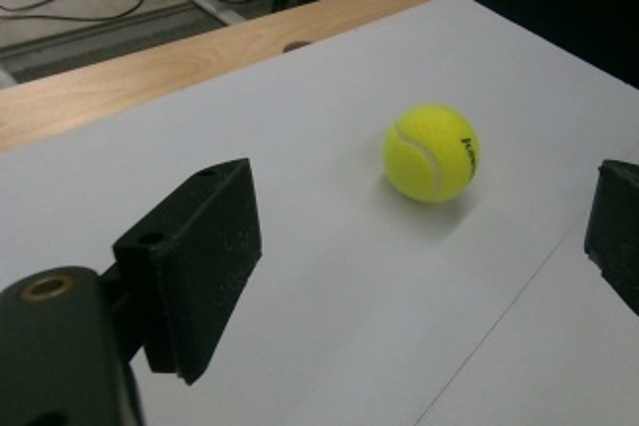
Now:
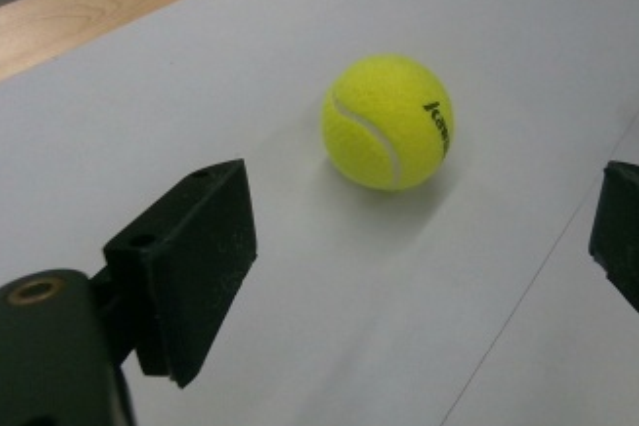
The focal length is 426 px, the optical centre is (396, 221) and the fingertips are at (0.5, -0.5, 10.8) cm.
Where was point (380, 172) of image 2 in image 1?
[425, 185]
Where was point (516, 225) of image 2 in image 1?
[522, 237]
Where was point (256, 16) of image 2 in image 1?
[328, 75]
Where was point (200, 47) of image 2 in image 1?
[285, 93]
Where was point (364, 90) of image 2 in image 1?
[420, 125]
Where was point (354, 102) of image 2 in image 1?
[413, 132]
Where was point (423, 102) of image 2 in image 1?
[460, 137]
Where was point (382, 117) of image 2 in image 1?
[432, 144]
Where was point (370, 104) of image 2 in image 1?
[424, 134]
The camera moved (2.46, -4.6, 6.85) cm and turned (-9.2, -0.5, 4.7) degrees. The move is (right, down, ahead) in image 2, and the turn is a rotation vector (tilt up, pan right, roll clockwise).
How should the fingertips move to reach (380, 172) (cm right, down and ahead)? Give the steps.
Same point in image 1: (425, 185)
Lens distortion: small
With the camera's turn undone = (425, 185) rotated by (9.2, 0.5, -4.7) degrees = (424, 112)
Shift in y = 112 - 172 = -60 px
Pixels from centre = 112 - 221 = -109 px
Depth = (focal length * move down - pixels from centre * move ahead) / shift = (426 * (-4.6) - (-109) * 6.85) / (-60) = (-1959.6 - (-746.65)) / (-60) = -1212.95 / (-60) = 20.2 cm
Right of the camera = (x - centre x) * depth / focal length = (380 - 396) * 20.2 / 426 = -0.8 cm
Down from the camera = (y - centre y) * depth / focal length = (172 - 221) * 20.2 / 426 = -2.3 cm
From the fingertips = (right, down, depth) - fingertips = (-0.8, -2.3, 20.2) - (0.5, -0.5, 10.8) = (-1.3, -1.8, 9.4) cm
Between the fingers? no
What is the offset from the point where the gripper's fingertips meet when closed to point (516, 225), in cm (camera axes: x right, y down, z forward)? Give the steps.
Same point in image 1: (522, 237)
Lens distortion: small
With the camera's turn undone = (522, 237) rotated by (9.2, 0.5, -4.7) degrees = (525, 158)
Shift in y = 158 - 225 = -67 px
Pixels from centre = 158 - 221 = -63 px
Depth = (focal length * move down - pixels from centre * move ahead) / shift = (426 * (-4.6) - (-63) * 6.85) / (-67) = (-1959.6 - (-431.55)) / (-67) = -1528.05 / (-67) = 22.8 cm
Right of the camera = (x - centre x) * depth / focal length = (516 - 396) * 22.8 / 426 = 6.4 cm
Down from the camera = (y - centre y) * depth / focal length = (225 - 221) * 22.8 / 426 = 0.2 cm
From the fingertips = (right, down, depth) - fingertips = (6.4, 0.2, 22.8) - (0.5, -0.5, 10.8) = (5.9, 0.7, 12.0) cm
Between the fingers? no
